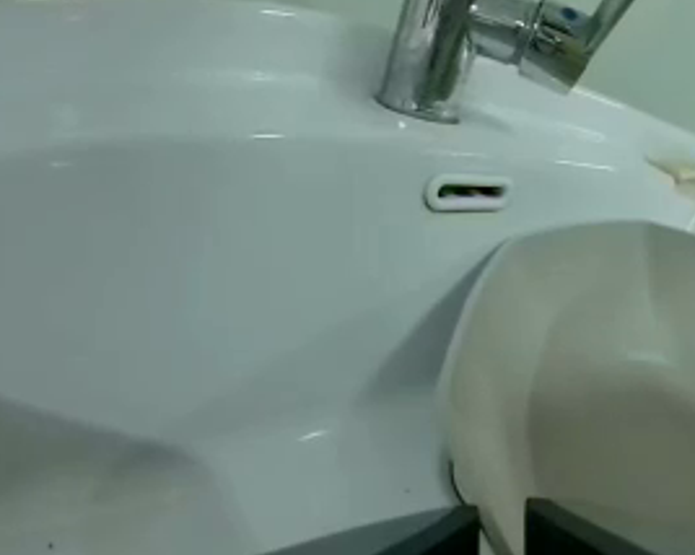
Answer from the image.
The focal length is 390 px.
[INFO] the pan at (672, 398) range from camera: 196 millimeters
[INFO] depth reading for the spot at (483, 224): 194 millimeters
[INFO] distance the pan at (672, 398) to the spot at (582, 307): 95 millimeters
